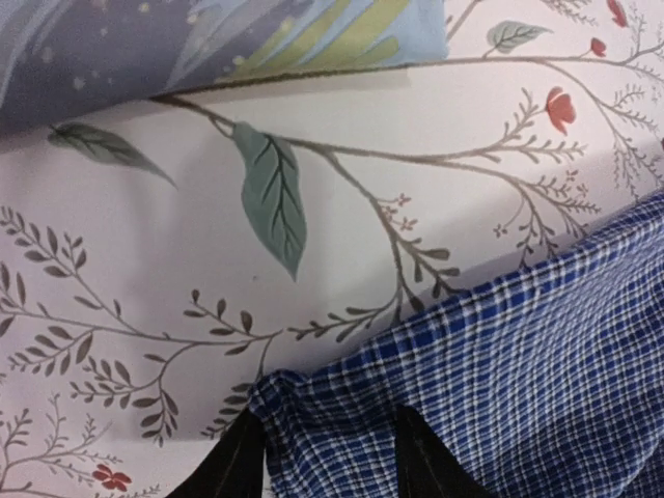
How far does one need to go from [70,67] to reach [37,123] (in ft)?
0.068

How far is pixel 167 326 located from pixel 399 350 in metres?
0.063

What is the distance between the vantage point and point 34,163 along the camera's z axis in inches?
2.94

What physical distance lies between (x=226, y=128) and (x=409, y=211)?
2.05 inches

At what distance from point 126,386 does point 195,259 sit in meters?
0.046

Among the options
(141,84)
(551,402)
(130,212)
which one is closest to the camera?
(141,84)

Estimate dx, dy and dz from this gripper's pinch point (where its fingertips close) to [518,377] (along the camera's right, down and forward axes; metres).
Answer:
(0.062, -0.008, 0.006)

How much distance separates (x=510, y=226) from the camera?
0.099 meters

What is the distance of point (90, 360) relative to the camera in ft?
0.278

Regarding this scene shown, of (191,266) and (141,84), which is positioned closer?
(141,84)

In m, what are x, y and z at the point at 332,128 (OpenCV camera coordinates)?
(0.001, -0.030, 0.087)

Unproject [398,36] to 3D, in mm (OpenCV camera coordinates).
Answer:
(14, -42, 63)

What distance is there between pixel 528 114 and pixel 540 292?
5.5 cm

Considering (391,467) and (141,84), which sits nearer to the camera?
(141,84)

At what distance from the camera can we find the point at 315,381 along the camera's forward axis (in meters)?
0.091

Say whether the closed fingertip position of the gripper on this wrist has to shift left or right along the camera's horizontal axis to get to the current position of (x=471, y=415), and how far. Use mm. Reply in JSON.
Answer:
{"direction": "right", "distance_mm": 45}

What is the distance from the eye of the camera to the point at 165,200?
0.083 metres

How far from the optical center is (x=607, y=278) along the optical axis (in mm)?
97

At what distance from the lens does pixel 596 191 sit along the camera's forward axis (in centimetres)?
10.3

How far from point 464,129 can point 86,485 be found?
179mm

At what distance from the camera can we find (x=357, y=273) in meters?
0.093

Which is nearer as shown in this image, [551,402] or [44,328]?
[44,328]

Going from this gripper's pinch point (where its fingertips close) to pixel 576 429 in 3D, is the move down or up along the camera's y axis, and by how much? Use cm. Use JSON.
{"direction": "down", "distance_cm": 2.3}

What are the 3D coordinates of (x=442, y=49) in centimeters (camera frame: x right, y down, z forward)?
(2.4, -4.2, 6.6)

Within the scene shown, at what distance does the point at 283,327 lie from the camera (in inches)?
3.62

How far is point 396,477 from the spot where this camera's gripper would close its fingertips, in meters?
0.031

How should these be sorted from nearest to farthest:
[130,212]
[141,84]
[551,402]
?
[141,84], [130,212], [551,402]
